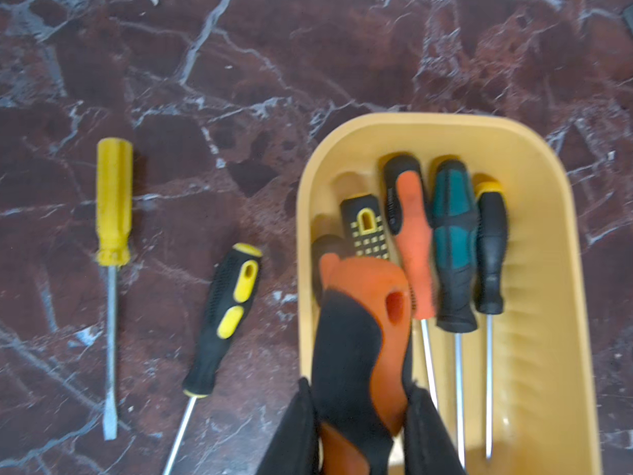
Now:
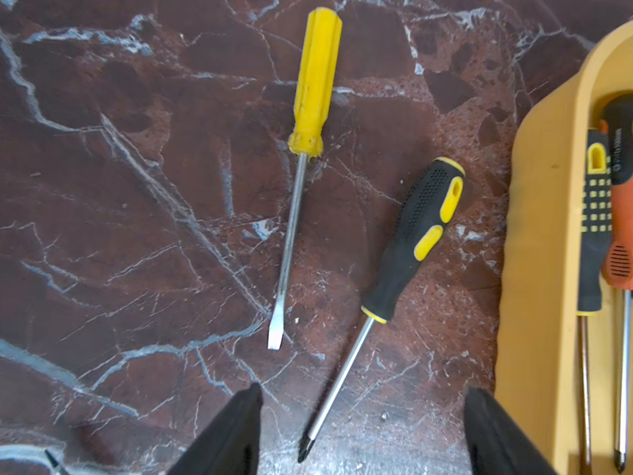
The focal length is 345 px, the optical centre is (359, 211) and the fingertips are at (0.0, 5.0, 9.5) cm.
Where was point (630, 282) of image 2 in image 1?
[418, 314]
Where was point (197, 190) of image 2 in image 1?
[18, 315]
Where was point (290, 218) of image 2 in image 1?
[108, 322]
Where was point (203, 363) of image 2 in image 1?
[45, 467]
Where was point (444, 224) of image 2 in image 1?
[243, 302]
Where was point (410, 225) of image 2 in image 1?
[211, 311]
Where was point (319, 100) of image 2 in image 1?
[115, 220]
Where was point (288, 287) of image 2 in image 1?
[116, 382]
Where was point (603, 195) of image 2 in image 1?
[377, 249]
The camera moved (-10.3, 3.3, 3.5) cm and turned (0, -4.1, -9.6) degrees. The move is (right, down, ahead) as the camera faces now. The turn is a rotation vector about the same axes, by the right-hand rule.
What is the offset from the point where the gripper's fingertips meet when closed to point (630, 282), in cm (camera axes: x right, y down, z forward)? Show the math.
Same point in image 1: (418, 314)
Lens distortion: small
With the camera's turn undone = (418, 314) rotated by (0, 4.1, 9.6) degrees = (425, 326)
Parallax in x = 425 − 630 = -205 px
Pixels from centre = 425 − 359 = 66 px
Depth = (focal length × move right − pixels from centre × move ahead) ÷ parallax = (345 × (-10.3) − 66 × 3.5) ÷ (-205) = (-3553.5 − 231) ÷ (-205) = -3784.5 ÷ (-205) = 18.5 cm
Right of the camera ≈ 14.6 cm
Down from the camera ≈ 3.5 cm
From the fingertips = (right, down, depth) − fingertips = (14.6, 3.5, 18.5) − (0.0, 5.0, 9.5) = (14.6, -1.5, 9.0) cm
Between the fingers? no
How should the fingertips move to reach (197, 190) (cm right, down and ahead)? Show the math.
Same point in image 1: (18, 315)
Lens distortion: small
With the camera's turn undone = (18, 315) rotated by (0, 4.1, 9.6) degrees = (52, 256)
Parallax in x = 52 − 197 = -145 px
Pixels from centre = 52 − 359 = -307 px
Depth = (focal length × move right − pixels from centre × move ahead) ÷ parallax = (345 × (-10.3) − (-307) × 3.5) ÷ (-145) = (-3553.5 − (-1074.5)) ÷ (-145) = -2479 ÷ (-145) = 17.1 cm
Right of the camera = (x − centre x) × depth ÷ focal length = (197 − 359) × 17.1 ÷ 345 = -8.0 cm
Down from the camera = (y − centre y) × depth ÷ focal length = (190 − 211) × 17.1 ÷ 345 = -1.0 cm
From the fingertips = (right, down, depth) − fingertips = (-8.0, -1.0, 17.1) − (0.0, 5.0, 9.5) = (-8.0, -6.0, 7.6) cm
Between the fingers? no
